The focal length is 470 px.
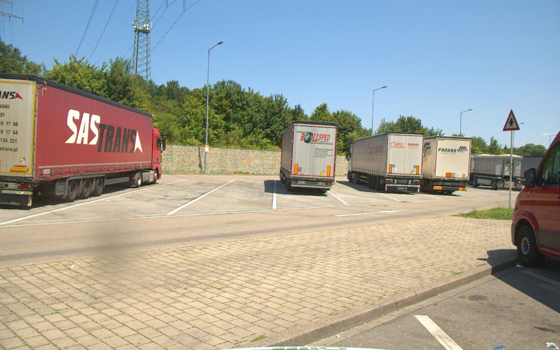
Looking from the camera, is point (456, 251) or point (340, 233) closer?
point (456, 251)

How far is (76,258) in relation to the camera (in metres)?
7.58

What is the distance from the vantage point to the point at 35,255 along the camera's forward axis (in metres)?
7.79

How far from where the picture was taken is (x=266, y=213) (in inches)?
658

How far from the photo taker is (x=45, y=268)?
6186 mm

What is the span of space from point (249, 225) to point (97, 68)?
36303 mm

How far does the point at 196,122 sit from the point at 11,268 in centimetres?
4784

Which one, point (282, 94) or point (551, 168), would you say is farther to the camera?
point (282, 94)

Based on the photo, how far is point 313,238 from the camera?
31.9 ft

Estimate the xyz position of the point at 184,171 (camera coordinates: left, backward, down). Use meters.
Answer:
(9.89, -46.51, -0.02)

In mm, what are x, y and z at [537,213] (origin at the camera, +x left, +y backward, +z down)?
(-4272, -7964, 658)

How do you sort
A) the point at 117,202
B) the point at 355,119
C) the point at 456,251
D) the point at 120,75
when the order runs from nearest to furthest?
the point at 456,251, the point at 117,202, the point at 120,75, the point at 355,119

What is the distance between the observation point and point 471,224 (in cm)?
1288

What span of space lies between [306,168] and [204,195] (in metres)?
6.46

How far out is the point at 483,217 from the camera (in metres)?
14.8

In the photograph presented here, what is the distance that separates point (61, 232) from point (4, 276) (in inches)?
219

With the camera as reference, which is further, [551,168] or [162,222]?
[162,222]

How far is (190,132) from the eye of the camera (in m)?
50.2

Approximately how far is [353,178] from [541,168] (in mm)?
36949

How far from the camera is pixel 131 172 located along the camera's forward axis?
83.3ft

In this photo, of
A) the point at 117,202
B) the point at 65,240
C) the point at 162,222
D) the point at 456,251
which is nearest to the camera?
the point at 456,251

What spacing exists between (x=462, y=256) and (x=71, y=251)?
6824 mm

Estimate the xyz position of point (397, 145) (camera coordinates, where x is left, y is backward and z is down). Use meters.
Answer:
(-7.66, -32.07, -1.70)
